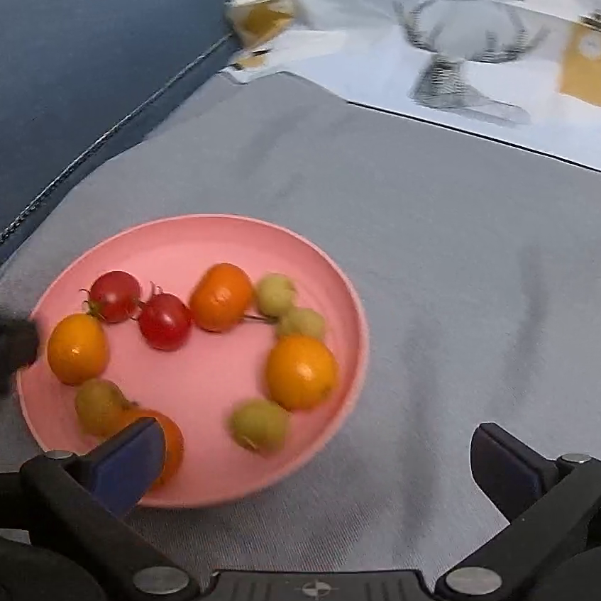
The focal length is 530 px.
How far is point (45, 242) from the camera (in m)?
0.332
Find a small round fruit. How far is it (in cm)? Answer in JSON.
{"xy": [301, 372], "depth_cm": 26.4}
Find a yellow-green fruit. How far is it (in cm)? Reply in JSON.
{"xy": [258, 423], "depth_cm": 25.5}
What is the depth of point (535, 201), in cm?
40.9
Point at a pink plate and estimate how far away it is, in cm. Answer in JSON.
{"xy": [195, 385], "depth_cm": 28.8}
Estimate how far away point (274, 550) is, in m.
0.231
